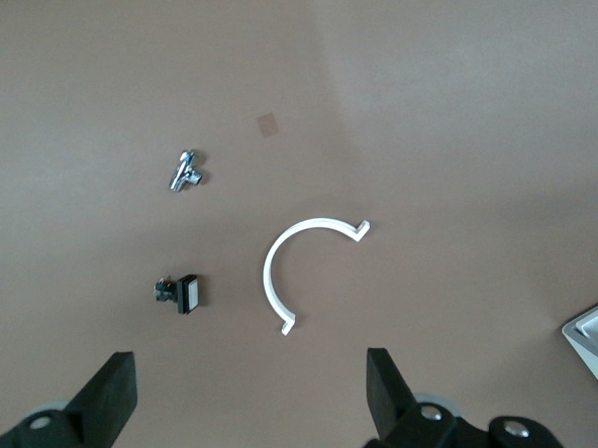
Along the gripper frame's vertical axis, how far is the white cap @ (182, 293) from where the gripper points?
down: 8.8 cm

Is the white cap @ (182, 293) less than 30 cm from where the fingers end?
no

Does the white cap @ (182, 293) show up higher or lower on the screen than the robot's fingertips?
higher

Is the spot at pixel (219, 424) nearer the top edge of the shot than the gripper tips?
no

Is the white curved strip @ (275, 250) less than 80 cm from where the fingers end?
yes

